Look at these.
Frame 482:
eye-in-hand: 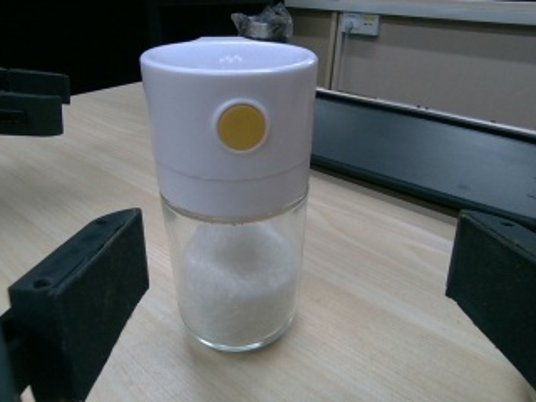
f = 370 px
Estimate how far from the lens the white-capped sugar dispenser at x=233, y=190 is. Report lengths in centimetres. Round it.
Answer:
12 centimetres
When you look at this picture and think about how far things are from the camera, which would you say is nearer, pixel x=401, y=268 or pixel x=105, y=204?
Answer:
pixel x=401, y=268
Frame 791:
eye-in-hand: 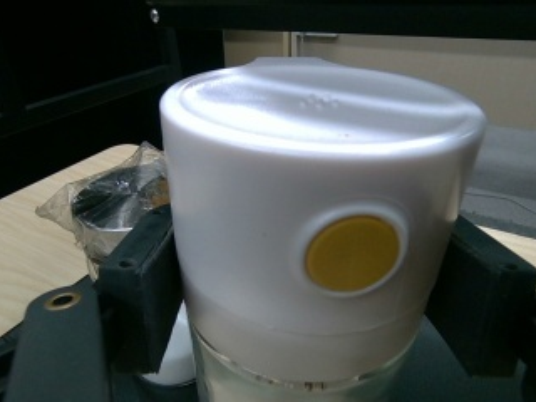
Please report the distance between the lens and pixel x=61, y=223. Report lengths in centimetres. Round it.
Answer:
15 centimetres
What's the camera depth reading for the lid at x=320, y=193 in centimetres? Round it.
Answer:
4 centimetres
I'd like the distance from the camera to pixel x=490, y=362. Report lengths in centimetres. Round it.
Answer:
7 centimetres
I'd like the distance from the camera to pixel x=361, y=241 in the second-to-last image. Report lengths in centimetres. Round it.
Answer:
25 centimetres
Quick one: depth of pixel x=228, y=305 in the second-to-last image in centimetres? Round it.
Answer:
15 centimetres
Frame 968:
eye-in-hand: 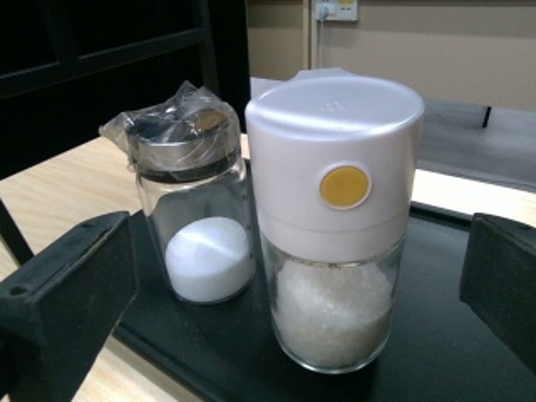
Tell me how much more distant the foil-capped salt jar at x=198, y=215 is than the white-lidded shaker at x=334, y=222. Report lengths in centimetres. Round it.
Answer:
6 centimetres
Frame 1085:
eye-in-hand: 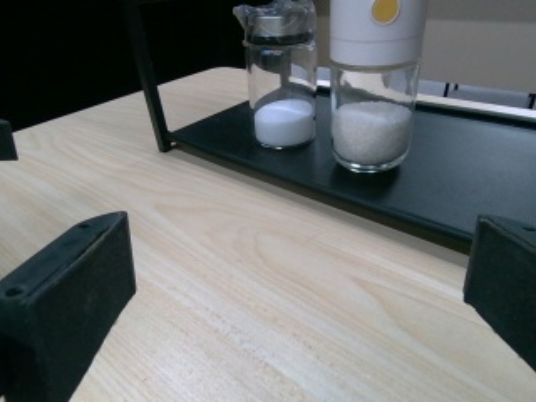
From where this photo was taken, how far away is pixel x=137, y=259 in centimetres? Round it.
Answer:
23 centimetres
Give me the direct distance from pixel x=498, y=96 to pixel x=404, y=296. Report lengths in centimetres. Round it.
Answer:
245 centimetres
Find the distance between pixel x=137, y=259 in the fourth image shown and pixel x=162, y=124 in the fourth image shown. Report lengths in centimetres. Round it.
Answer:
16 centimetres
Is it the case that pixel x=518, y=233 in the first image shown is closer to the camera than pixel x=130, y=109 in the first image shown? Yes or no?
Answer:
yes
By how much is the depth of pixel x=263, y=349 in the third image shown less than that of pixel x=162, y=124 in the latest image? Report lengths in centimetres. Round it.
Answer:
15 centimetres
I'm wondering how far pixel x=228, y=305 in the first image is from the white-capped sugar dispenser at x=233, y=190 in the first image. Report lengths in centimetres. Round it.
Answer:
6 centimetres
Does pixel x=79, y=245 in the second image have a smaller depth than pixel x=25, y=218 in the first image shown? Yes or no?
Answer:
yes
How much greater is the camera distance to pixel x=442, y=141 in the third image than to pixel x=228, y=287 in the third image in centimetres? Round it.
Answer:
164 centimetres
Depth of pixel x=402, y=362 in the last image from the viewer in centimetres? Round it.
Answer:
16 centimetres
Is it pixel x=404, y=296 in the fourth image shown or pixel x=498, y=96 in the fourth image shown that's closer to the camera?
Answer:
pixel x=404, y=296 in the fourth image shown
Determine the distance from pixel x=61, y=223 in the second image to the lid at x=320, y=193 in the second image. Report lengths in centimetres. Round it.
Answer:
14 centimetres
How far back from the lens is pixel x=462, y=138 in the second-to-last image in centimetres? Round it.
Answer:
187 centimetres
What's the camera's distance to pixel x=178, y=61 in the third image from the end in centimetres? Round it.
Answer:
28 centimetres
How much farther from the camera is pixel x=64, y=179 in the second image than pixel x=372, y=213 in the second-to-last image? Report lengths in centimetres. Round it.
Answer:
30 centimetres
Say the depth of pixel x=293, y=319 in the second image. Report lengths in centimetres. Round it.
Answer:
5 centimetres
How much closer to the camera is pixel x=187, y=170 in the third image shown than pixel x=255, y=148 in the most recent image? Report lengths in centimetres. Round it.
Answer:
16 centimetres
